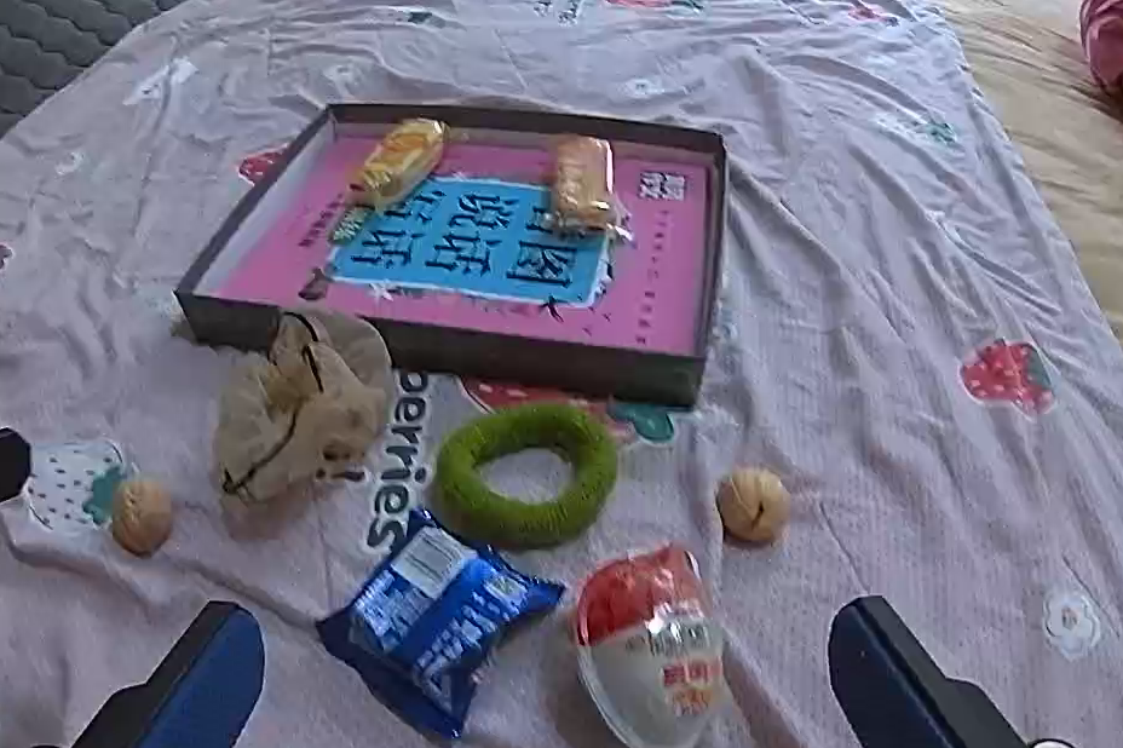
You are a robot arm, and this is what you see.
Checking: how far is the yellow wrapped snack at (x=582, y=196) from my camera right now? Roughly 44.6 centimetres from the viewpoint.
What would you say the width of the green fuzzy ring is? Around 7.9 centimetres, I'd say.
